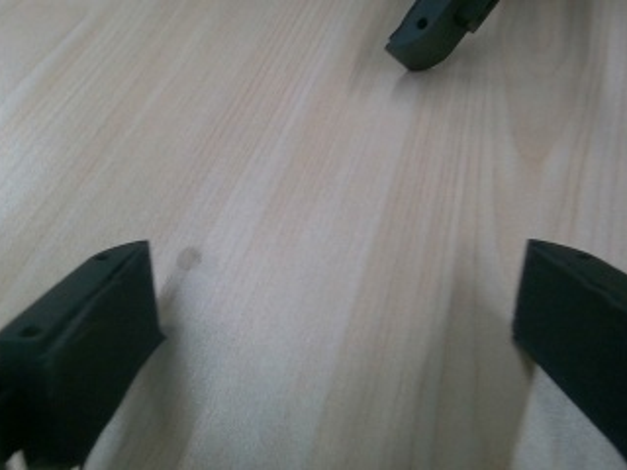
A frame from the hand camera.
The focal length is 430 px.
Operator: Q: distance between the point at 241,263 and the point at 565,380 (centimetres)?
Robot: 7.4 cm
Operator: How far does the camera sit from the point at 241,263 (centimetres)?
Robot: 10.9 cm
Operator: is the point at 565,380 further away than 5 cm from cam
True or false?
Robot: true
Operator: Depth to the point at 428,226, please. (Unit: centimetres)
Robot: 11.8 cm
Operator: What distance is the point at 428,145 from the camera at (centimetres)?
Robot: 13.1 cm
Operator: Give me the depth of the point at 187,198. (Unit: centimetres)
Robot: 11.7 cm
